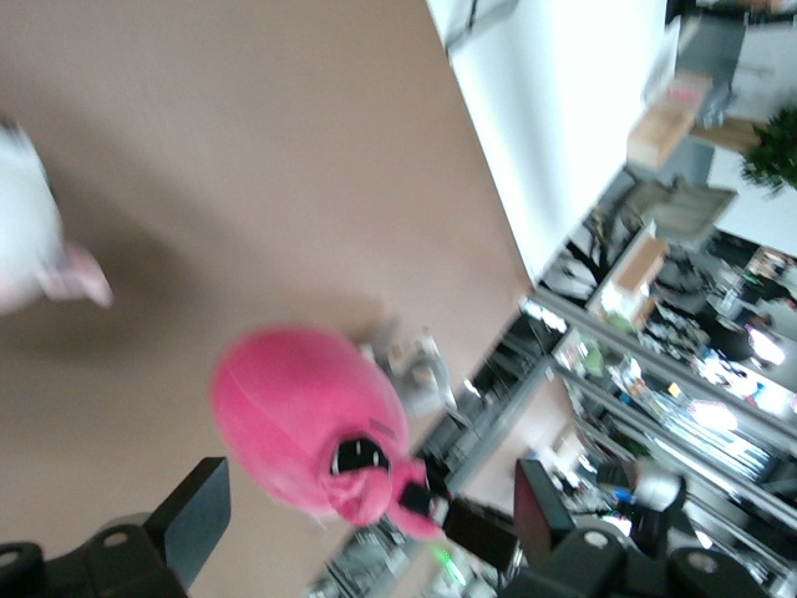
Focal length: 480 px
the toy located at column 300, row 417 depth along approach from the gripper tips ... 18.9 cm
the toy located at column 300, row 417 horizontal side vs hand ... left
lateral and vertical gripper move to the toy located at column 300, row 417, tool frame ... 6.5 cm left, 3.8 cm down
